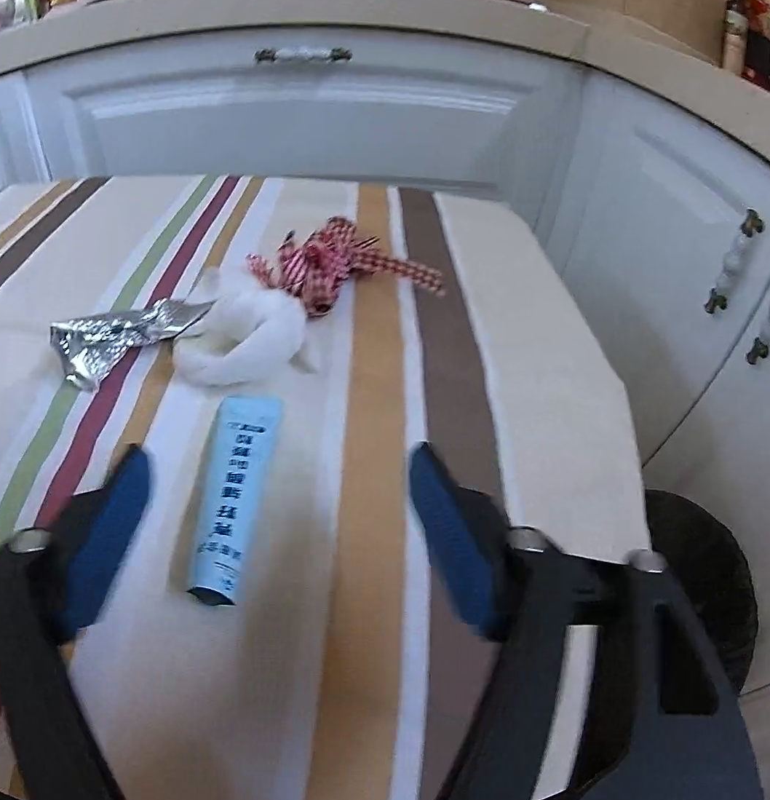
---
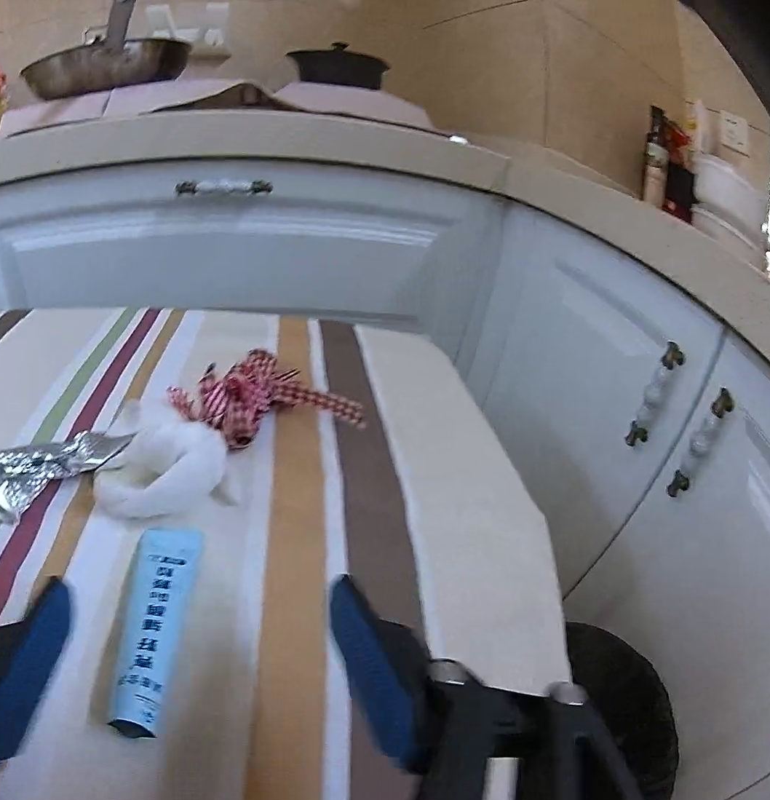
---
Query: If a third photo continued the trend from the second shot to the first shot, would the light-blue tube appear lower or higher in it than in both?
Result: higher
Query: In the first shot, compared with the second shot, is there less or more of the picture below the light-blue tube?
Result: more
